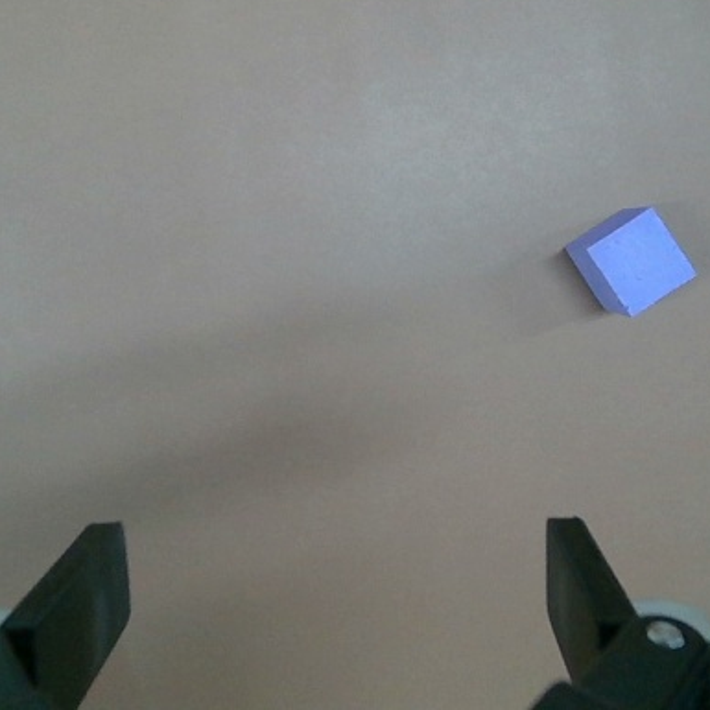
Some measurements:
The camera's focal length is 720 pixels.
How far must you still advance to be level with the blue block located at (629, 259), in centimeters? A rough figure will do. 36 cm
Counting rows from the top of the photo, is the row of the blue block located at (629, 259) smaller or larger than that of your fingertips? smaller
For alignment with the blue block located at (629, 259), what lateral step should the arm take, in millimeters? 193 mm right
